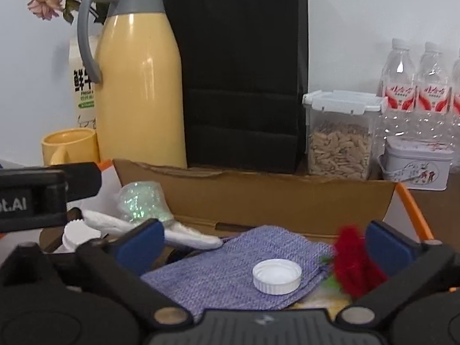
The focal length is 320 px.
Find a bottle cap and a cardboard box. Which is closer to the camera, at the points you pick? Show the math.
Bottle cap: pixel (276, 275), depth: about 18.2 cm
Cardboard box: pixel (283, 202), depth: about 33.0 cm
Compare the depths: 18.2 < 33.0
Closer to the camera: bottle cap
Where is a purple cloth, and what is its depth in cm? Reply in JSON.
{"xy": [223, 266], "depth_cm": 20.4}
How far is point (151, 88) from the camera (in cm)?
41.2
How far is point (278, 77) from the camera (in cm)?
48.1
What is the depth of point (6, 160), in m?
0.93
